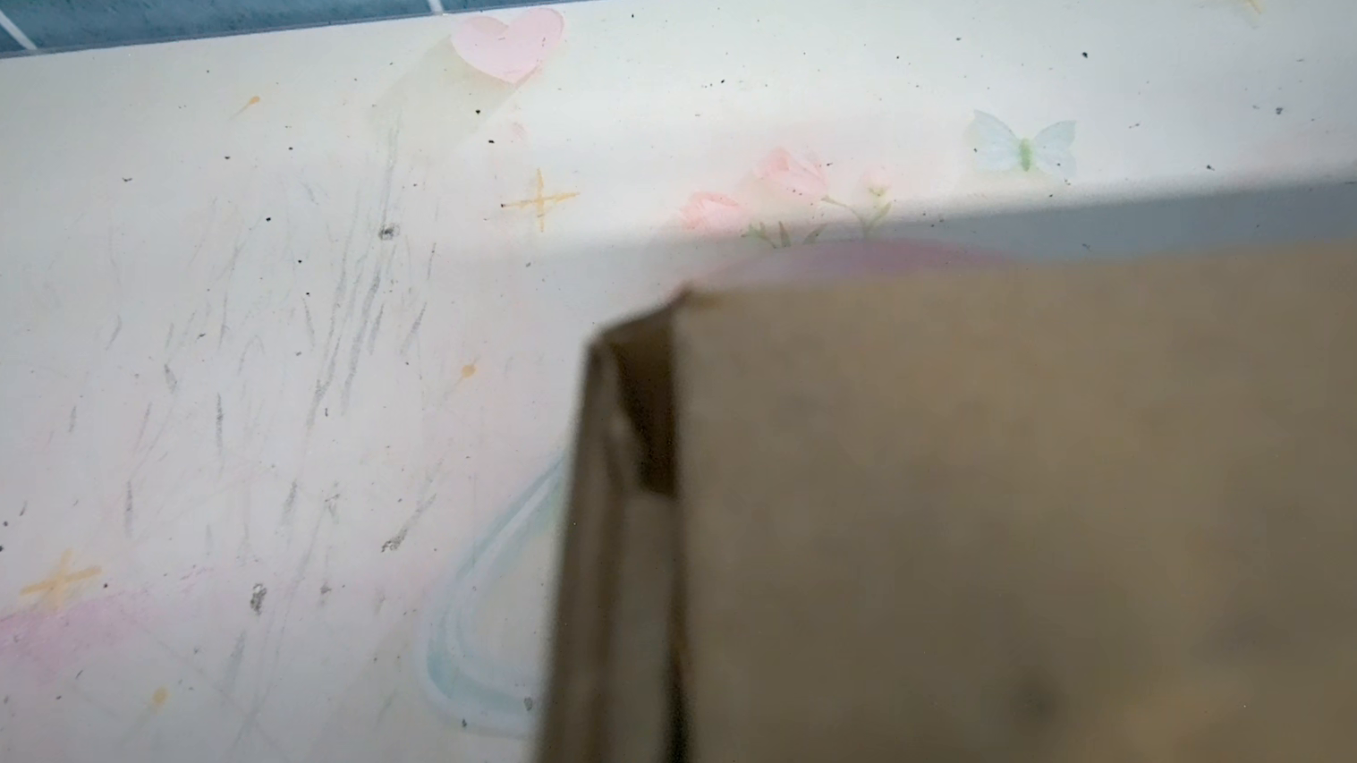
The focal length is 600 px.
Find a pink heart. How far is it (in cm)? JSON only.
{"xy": [509, 42], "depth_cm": 27.9}
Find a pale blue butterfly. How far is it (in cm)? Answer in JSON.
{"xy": [1022, 144], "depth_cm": 24.4}
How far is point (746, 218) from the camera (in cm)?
23.5
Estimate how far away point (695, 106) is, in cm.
25.9
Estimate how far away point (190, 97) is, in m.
0.273
